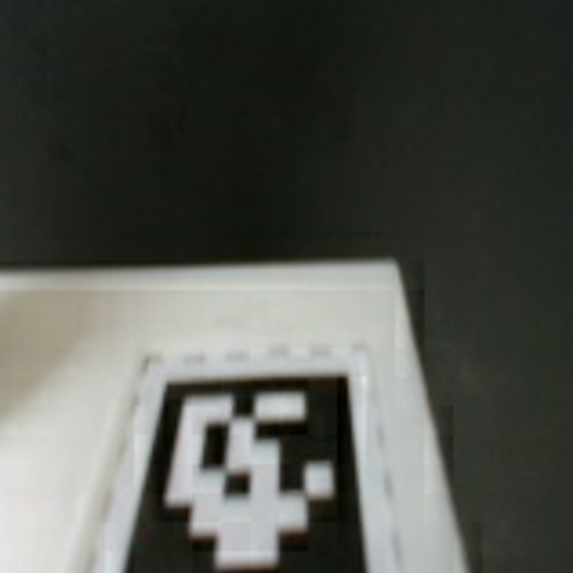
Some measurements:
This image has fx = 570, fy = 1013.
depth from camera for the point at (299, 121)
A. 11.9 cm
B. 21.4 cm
A
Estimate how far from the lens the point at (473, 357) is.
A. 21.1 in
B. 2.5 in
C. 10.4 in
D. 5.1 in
D
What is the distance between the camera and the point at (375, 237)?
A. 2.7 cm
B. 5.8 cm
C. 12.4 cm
C
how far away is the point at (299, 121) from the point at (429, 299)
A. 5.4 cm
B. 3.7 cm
B
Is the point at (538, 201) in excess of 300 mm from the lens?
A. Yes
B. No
B
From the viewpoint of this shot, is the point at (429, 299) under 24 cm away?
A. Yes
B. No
A
